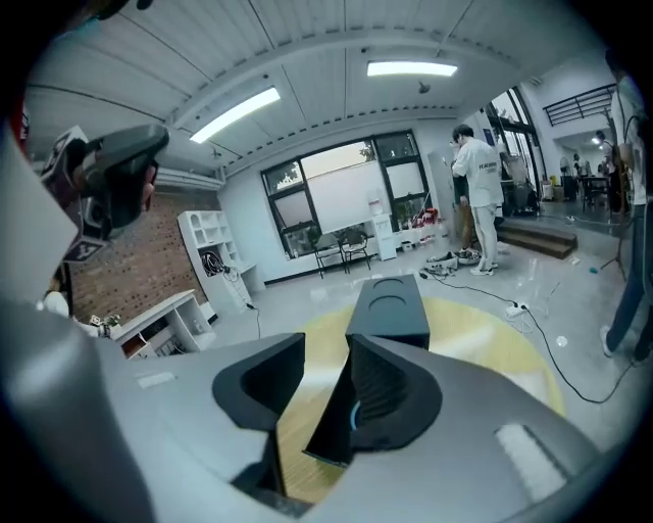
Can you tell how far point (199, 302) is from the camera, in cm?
Roughly 204.6 centimeters.
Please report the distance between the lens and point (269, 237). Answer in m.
Roughly 3.192 meters.
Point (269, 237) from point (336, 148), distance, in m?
Roughly 2.370 meters.
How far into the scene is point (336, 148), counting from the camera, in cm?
Roughly 280.5 centimeters.
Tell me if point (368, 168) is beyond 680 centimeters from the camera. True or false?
False.
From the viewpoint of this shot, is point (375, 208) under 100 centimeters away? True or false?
False.
